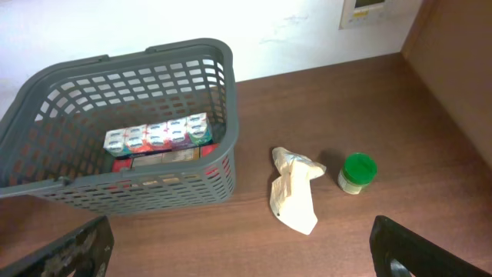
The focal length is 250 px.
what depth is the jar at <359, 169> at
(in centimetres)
Roughly 52.3 centimetres.
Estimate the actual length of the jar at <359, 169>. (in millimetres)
It comes to about 97 millimetres.
